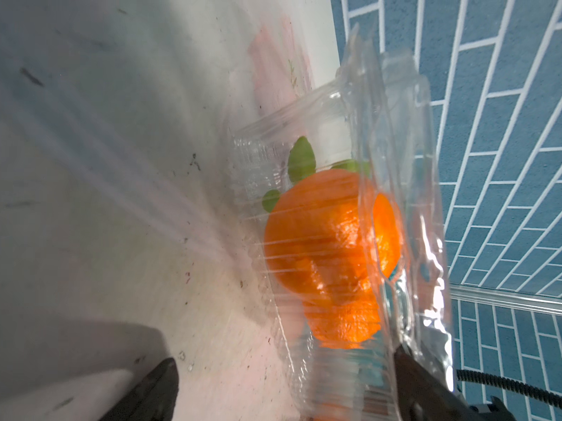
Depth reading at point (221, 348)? 5.0 inches
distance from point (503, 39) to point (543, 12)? 1.2 inches
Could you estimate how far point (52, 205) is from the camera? 2.6 inches
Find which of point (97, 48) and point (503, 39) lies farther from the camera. point (503, 39)
